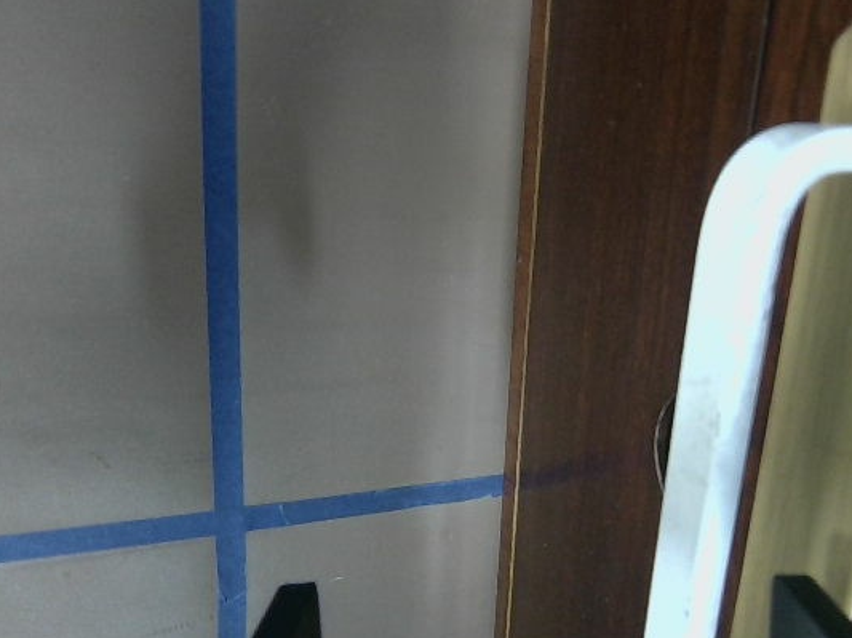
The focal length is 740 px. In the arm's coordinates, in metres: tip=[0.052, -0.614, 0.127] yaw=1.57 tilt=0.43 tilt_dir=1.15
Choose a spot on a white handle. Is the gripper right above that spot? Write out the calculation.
White handle: pixel (736, 422)
Spot straight below the gripper: (380, 394)
Offset right in the image ~ 0.021 m
Offset up in the image ~ 0.049 m, ignoring height (the point only appears below the landing spot because of the viewpoint)
Image right, in the arm's axes = (cos(yaw), sin(yaw)) = (cos(1.57), sin(1.57)) = (0.001, 1.000)
Image up, in the arm's axes = (-sin(yaw), cos(yaw)) = (-1.000, 0.001)
Move = offset right * image right + offset up * image up = 0.021 * (0.001, 1.000) + 0.049 * (-1.000, 0.001) = (-0.049, 0.021) m
New position = tip + move = (0.052, -0.614) + (-0.049, 0.021) = (0.003, -0.593) m
Length of the move = sqrt((-0.049)**2 + 0.021**2) = 0.053 m
Lined up (within 0.02 m)? 0.053 >= 0.02, so no
